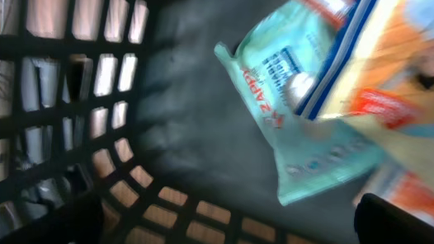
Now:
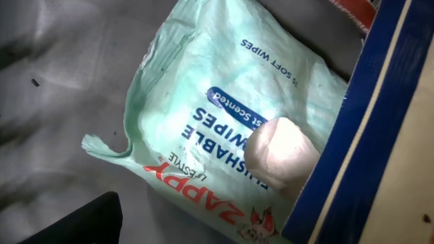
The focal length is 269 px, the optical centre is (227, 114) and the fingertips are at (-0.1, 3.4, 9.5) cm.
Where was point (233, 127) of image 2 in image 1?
[285, 69]
